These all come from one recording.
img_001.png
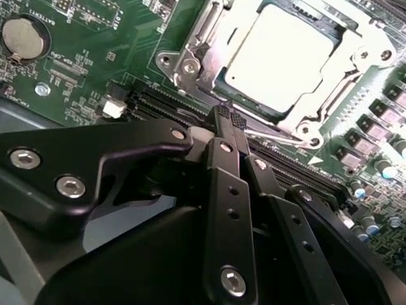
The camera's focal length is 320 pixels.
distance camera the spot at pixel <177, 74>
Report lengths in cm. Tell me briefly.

Somewhere near 16.0 cm.

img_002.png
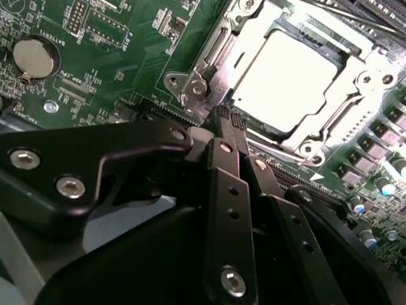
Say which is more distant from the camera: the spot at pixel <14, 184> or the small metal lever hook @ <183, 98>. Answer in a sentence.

The farther one is the small metal lever hook @ <183, 98>.

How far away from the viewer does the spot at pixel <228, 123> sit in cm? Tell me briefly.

Approximately 14.6 cm.

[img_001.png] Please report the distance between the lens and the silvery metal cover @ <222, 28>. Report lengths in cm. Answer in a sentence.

That's 14.5 cm.

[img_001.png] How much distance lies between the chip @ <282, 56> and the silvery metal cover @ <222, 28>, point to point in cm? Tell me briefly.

3.1 cm

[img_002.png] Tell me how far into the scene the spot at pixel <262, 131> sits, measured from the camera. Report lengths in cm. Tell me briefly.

Looks like 17.5 cm.

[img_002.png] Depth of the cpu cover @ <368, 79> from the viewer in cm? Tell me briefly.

15.7 cm from the camera.

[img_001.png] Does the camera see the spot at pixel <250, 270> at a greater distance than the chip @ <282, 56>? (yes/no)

no

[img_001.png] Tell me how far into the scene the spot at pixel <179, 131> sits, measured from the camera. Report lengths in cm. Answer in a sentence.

Its depth is about 11.6 cm.

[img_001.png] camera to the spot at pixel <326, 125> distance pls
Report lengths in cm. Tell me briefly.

About 17.6 cm.

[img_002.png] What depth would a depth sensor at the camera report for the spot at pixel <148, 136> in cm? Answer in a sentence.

I'd say 10.3 cm.

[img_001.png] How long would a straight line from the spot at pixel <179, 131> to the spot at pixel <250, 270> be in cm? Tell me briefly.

About 6.0 cm.

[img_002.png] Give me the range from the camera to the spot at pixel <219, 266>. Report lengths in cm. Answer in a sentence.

The spot at pixel <219, 266> sits about 6.7 cm away.

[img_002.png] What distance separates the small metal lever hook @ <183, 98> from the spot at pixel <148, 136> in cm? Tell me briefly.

About 6.6 cm, straight-line.

